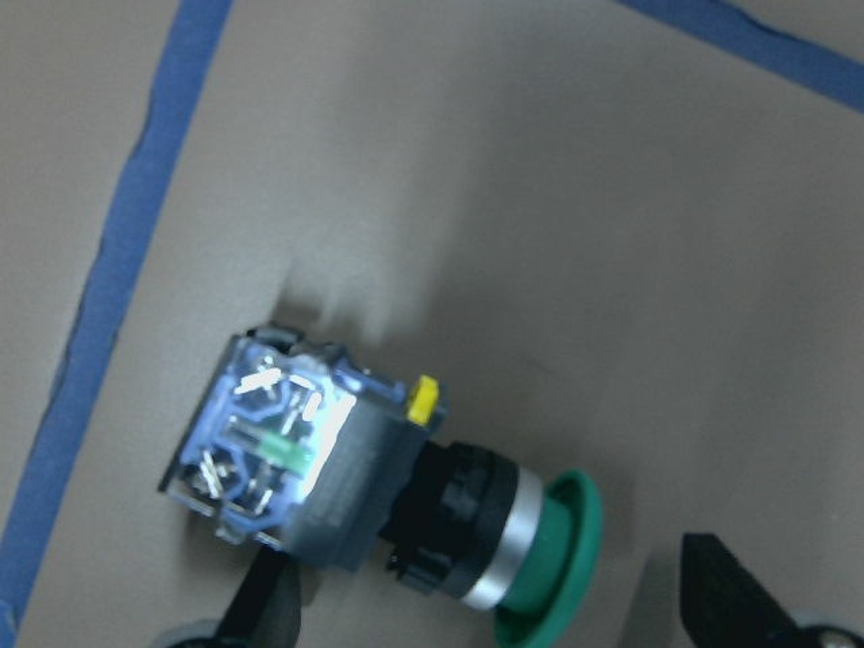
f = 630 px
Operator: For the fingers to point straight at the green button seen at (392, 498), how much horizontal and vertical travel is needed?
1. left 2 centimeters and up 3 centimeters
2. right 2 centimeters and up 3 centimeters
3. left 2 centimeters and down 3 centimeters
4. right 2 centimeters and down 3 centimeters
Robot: 1.
